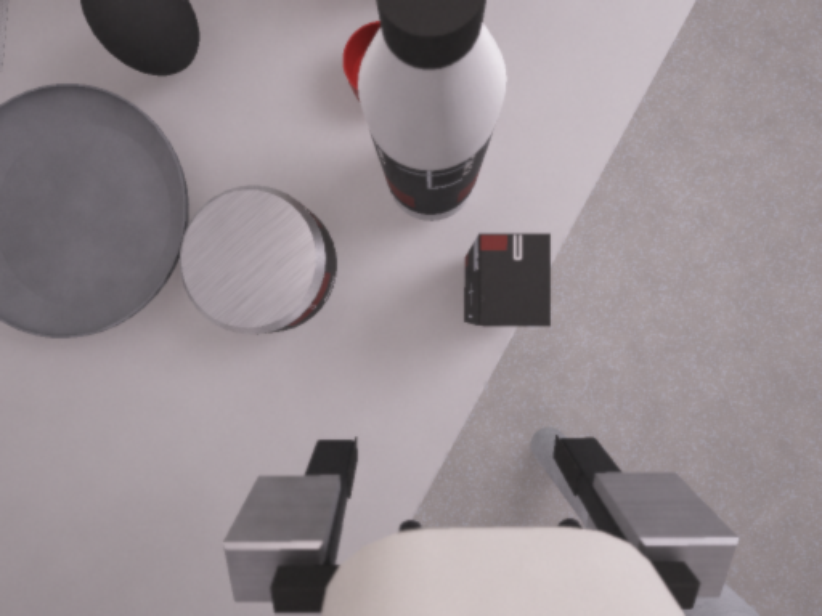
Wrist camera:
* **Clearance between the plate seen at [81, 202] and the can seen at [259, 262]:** 0.5 in
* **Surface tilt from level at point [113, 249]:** 0°
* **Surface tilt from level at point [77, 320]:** 22°
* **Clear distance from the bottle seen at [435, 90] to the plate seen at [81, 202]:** 4.9 in
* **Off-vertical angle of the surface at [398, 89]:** 28°
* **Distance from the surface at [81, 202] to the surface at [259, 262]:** 5.9 in
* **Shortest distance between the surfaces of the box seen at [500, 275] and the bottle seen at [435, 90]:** 1.1 in
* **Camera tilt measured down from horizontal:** 87°
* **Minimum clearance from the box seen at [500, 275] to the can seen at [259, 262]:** 3.2 in
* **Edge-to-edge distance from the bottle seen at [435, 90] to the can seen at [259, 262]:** 1.8 in
